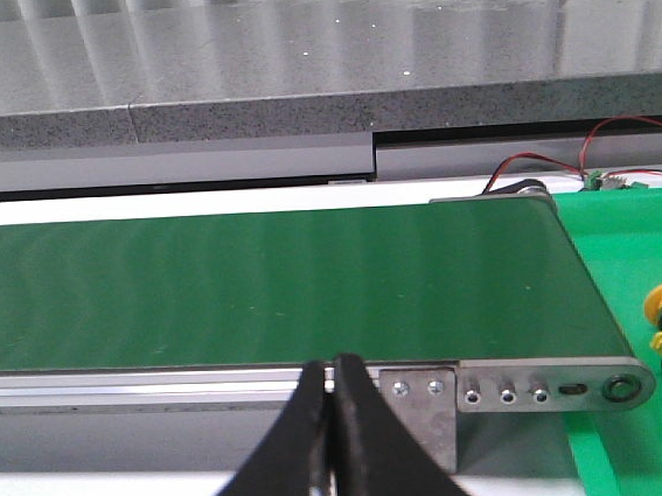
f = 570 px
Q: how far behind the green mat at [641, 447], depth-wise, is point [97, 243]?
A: 3.4 inches
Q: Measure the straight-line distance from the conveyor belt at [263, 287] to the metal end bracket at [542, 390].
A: 6.0 inches
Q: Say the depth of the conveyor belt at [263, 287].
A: 12.6 inches
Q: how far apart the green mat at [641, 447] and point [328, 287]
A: 6.9 inches
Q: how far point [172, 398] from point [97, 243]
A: 5.9 inches
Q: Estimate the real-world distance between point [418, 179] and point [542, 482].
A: 13.8 inches
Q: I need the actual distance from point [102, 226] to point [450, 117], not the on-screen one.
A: 12.4 inches
